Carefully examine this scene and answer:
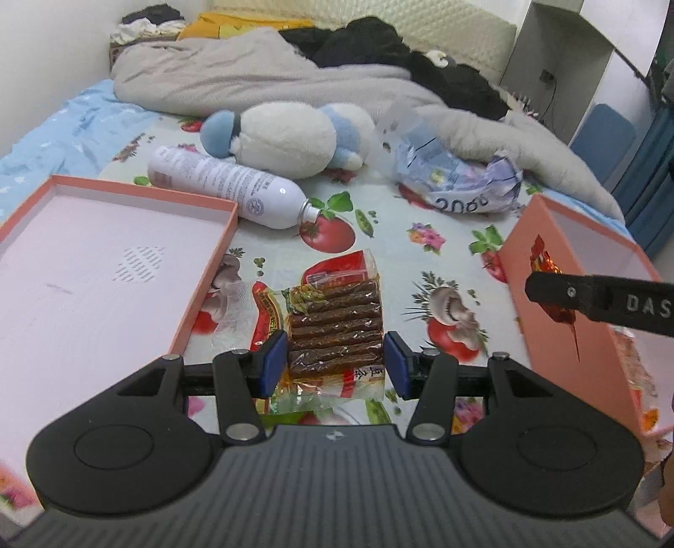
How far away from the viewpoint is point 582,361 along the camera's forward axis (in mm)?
227

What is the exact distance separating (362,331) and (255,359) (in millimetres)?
70

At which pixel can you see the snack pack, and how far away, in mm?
[337, 324], 166 mm

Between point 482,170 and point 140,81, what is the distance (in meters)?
0.855

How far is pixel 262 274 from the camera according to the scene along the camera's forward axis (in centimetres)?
32.2

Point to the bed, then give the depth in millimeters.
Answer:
(379, 235), 404 millimeters

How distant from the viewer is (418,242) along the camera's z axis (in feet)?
1.350

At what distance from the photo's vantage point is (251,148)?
1.160 ft

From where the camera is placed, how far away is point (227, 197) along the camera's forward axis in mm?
339

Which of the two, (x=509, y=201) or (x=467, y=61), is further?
(x=467, y=61)

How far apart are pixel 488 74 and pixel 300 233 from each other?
1940 millimetres

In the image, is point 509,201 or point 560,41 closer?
point 509,201

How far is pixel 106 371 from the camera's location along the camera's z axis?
0.204m

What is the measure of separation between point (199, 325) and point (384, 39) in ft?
3.149

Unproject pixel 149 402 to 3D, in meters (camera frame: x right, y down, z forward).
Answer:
(-0.046, 0.034, 0.063)

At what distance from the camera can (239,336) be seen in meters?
0.267

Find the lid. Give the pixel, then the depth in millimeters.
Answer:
(104, 269), 270 millimeters

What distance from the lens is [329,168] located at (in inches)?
17.79

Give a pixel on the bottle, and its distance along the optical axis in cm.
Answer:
[227, 184], 33.6 cm

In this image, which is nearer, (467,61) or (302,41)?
(302,41)

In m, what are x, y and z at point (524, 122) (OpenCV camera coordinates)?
(0.658, -0.502, 0.884)
